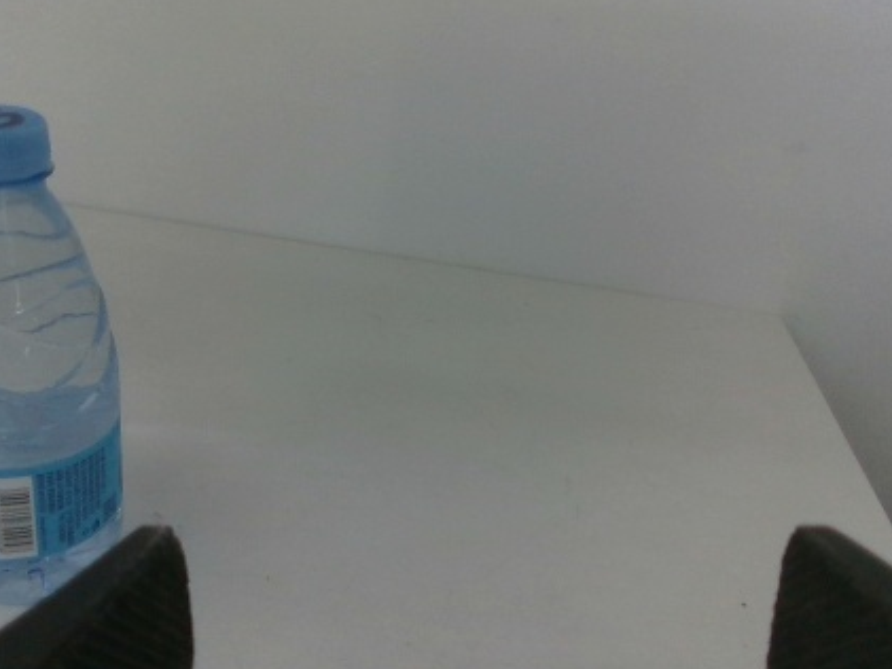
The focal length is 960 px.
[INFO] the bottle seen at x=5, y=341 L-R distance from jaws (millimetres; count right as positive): -134
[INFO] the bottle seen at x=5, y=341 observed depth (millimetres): 289
